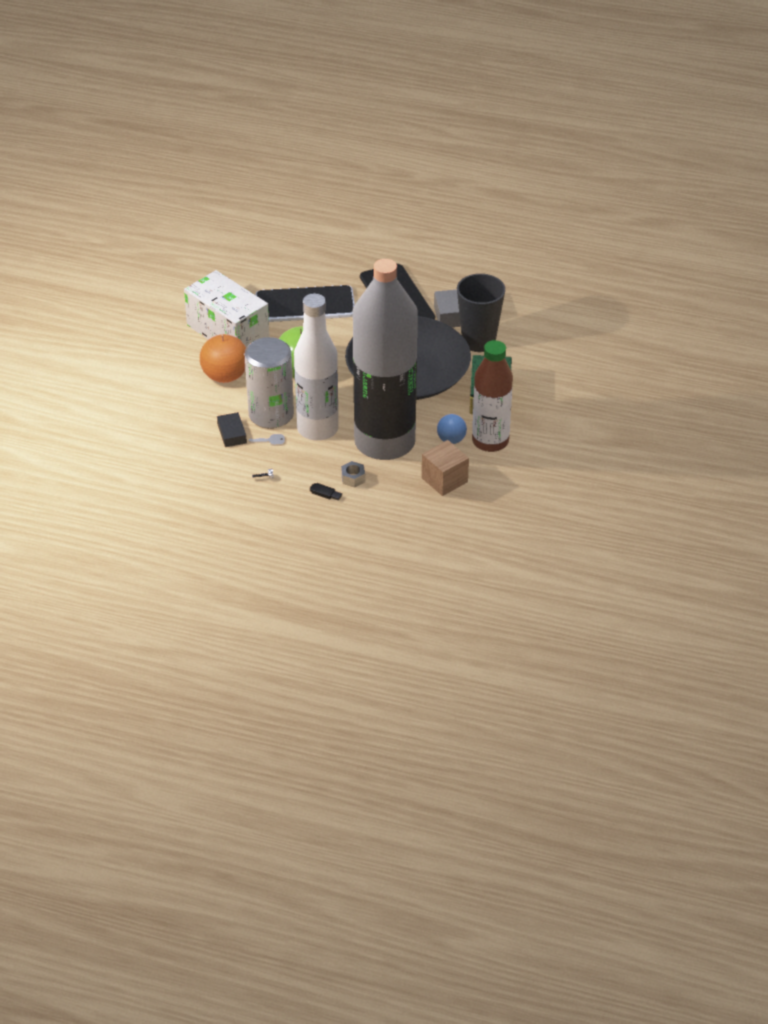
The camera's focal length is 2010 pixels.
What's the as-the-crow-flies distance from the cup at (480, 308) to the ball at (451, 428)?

0.7 feet

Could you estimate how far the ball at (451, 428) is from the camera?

9.3 feet

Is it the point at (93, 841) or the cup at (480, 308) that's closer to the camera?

the point at (93, 841)

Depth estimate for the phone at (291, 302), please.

10.1 feet

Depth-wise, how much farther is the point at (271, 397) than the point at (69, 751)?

1.2 feet

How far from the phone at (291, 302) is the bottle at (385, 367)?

1.3 feet

